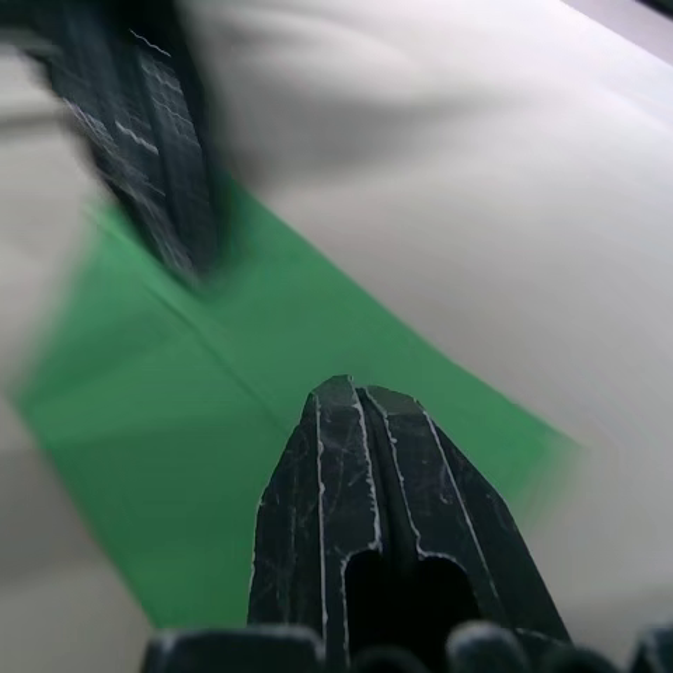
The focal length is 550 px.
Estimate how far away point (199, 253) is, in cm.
11.4
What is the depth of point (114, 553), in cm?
9.3
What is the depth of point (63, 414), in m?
0.102
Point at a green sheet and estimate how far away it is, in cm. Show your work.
Location: (129, 421)
Edge pixels: (131, 588), (361, 291)
Span in the image = sqrt((361 - 131)^2 + (588 - 291)^2) = 376 px
Real span: about 7.7 cm
Depth = focal length * real span / span in the image = 550 * 7.7 / 376 = 11.3 cm
